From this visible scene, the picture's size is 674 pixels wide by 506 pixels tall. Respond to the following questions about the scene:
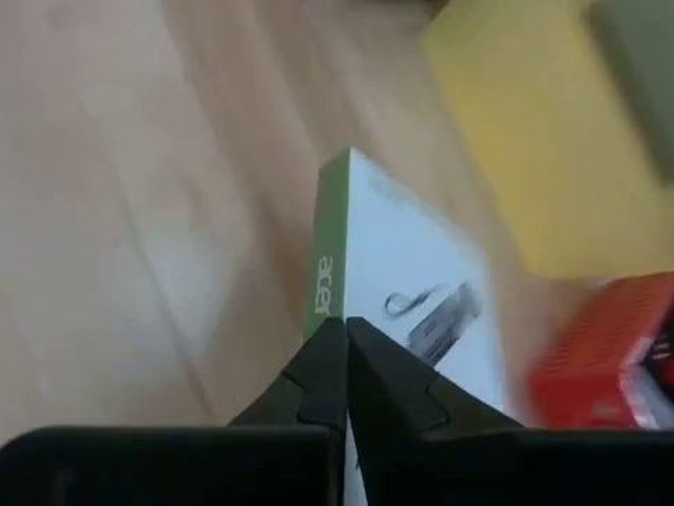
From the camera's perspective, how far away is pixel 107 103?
0.520ft

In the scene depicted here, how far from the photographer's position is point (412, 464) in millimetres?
61

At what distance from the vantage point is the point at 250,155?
0.188 meters

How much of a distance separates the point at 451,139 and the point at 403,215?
0.130 meters

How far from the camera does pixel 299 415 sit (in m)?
0.061

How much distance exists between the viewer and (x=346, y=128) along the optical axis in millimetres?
223

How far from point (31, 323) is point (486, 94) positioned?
282 mm

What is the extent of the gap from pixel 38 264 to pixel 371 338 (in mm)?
108

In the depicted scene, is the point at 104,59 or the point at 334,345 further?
the point at 104,59

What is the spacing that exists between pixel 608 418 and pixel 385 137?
167mm

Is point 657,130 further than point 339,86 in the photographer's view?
Yes

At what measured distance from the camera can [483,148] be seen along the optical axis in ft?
0.931

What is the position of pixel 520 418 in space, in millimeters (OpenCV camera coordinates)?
(94, 85, 240)

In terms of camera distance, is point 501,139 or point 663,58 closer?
point 501,139

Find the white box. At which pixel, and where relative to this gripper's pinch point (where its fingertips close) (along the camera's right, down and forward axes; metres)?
(413, 316), offset (0.021, 0.001, 0.032)

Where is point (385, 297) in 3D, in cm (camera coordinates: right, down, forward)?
(1.4, 1.3, 13.5)

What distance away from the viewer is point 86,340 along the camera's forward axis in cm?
13.6

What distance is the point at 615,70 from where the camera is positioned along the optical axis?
0.420 m
